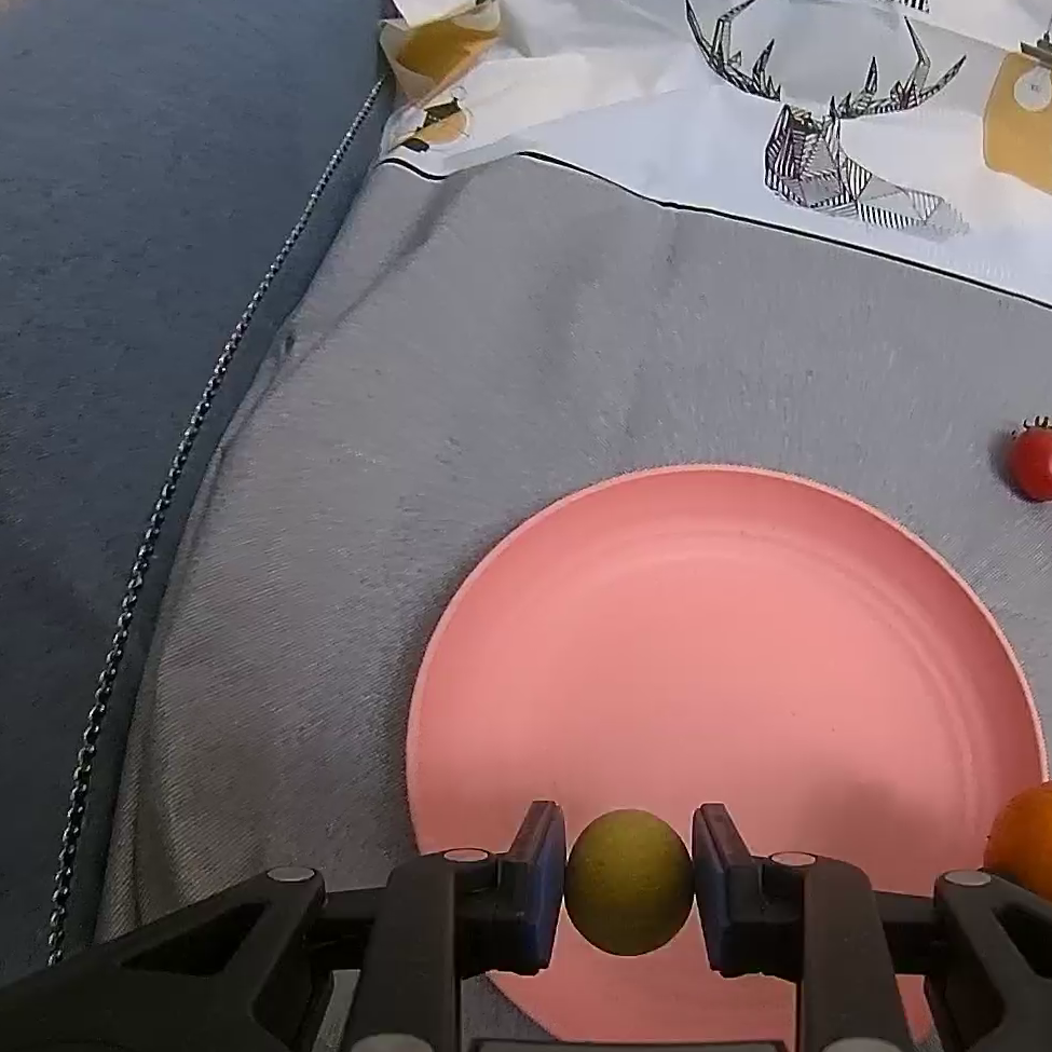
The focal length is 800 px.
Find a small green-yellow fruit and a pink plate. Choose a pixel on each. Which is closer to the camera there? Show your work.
Small green-yellow fruit: at (628, 880), depth ≈ 12.5 cm
Pink plate: at (720, 652), depth ≈ 26.1 cm
Compare the depths: 12.5 < 26.1
Closer to the camera: small green-yellow fruit
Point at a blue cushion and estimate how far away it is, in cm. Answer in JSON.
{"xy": [62, 285], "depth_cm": 16.4}
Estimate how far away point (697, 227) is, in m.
0.370
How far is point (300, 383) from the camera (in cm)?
27.4
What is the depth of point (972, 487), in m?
0.321
